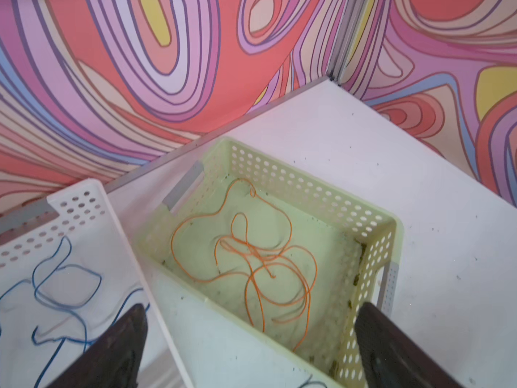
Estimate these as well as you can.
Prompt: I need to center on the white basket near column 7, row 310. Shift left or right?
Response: left

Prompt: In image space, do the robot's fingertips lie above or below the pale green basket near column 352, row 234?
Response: below

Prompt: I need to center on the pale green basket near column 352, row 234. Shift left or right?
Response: right

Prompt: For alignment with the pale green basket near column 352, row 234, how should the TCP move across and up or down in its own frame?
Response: 16.7 centimeters right; 16.3 centimeters down

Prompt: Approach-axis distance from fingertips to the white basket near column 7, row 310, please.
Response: about 15.3 centimeters

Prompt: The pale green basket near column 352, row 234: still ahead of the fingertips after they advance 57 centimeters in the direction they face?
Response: no

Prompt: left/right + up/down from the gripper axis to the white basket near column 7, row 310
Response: 31.5 centimeters left; 19.4 centimeters down

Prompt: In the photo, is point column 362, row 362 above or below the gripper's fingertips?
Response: below

